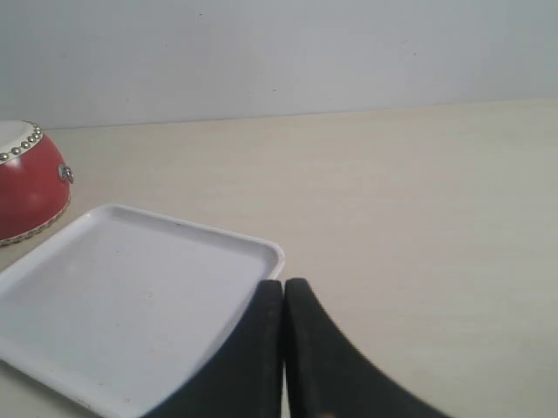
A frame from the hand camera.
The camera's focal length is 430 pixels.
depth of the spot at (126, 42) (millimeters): 658
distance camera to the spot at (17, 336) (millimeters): 361
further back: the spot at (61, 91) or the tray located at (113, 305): spot at (61, 91)
